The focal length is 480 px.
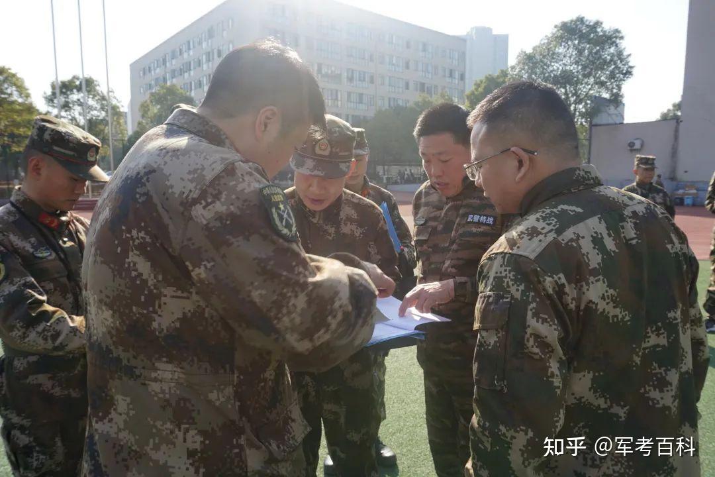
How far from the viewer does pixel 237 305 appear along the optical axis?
120 centimetres

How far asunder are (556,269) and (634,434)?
56 cm

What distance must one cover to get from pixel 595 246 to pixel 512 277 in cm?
25

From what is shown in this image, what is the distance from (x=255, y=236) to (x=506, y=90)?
0.96 metres

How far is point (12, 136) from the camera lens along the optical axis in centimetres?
2134

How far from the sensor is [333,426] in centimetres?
253

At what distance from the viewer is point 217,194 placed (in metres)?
1.21

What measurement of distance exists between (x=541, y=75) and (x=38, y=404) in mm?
43017

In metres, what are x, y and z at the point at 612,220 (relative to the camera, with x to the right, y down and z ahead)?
(0.73, -0.05, 1.38)

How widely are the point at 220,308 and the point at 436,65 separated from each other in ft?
235

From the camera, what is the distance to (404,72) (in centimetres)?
6350

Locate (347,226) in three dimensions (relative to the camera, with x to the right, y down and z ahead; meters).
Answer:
(-0.06, -0.07, 2.74)

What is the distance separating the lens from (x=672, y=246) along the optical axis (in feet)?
4.69

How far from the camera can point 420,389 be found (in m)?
4.41

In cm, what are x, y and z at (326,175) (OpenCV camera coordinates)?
(-16, -33, 252)

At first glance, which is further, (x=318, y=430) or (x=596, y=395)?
(x=318, y=430)

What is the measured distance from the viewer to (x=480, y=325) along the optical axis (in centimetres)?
133

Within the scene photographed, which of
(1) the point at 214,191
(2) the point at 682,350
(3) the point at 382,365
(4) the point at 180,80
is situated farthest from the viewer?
(4) the point at 180,80

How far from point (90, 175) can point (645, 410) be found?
2.78 m

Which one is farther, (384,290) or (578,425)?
(384,290)

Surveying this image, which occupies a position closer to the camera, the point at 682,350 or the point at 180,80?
the point at 682,350

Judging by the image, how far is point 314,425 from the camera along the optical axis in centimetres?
252

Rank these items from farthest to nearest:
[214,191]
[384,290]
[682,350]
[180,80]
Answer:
[180,80]
[384,290]
[682,350]
[214,191]
